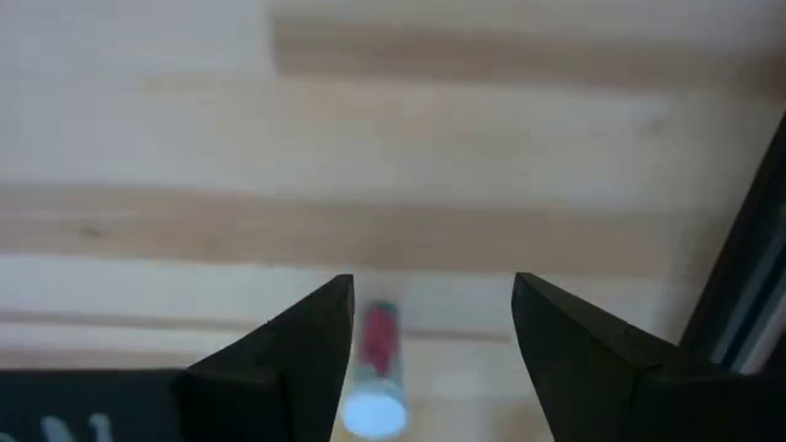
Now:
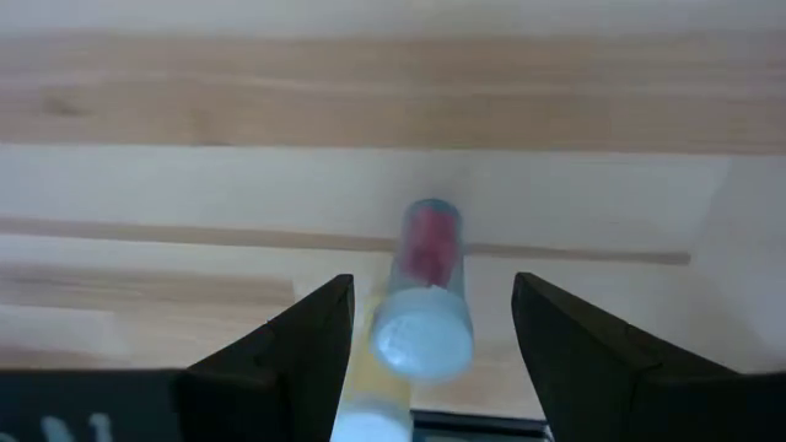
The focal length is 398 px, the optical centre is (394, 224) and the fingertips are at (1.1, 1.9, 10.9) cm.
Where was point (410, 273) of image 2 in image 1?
[364, 363]
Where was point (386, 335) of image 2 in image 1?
[349, 408]
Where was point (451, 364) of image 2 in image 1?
[392, 430]
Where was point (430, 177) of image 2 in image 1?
[379, 285]
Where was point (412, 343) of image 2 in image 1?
[365, 415]
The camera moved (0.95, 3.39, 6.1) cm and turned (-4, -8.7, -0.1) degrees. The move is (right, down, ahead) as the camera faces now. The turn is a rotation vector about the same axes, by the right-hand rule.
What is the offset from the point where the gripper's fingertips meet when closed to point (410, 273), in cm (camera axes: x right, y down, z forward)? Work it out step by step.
In image 1: (364, 363)
Lens distortion: small
With the camera's turn undone = (364, 363) rotated by (4, 8.7, 0.1) degrees = (424, 332)
Shift in y = 332 - 273 = 59 px
Pixels from centre = 332 - 224 = 108 px
Depth = (focal length * move down - pixels from centre * move ahead) / shift = (398 * 3.39 - 108 * 6.1) / 59 = (1349.22 - 658.8) / 59 = 690.42 / 59 = 11.7 cm
Right of the camera = (x - centre x) * depth / focal length = (410 - 394) * 11.7 / 398 = 0.5 cm
Down from the camera = (y - centre y) * depth / focal length = (273 - 224) * 11.7 / 398 = 1.4 cm
From the fingertips = (right, down, depth) - fingertips = (0.5, 1.4, 11.7) - (1.1, 1.9, 10.9) = (-0.6, -0.5, 0.8) cm
Between the fingers? maybe
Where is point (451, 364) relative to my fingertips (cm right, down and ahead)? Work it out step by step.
In image 1: (392, 430)
Lens distortion: small, but the shift is too small to rely on once the turn is undone
Estimated depth ≈ 9.8 cm
Right of the camera = (x - centre x) * depth / focal length = (451 - 394) * 9.8 / 398 = 1.4 cm
Down from the camera = (y - centre y) * depth / focal length = (364 - 224) * 9.8 / 398 = 3.4 cm
From the fingertips = (right, down, depth) - fingertips = (1.4, 3.4, 9.8) - (1.1, 1.9, 10.9) = (0.3, 1.5, -1.1) cm
Between the fingers? maybe
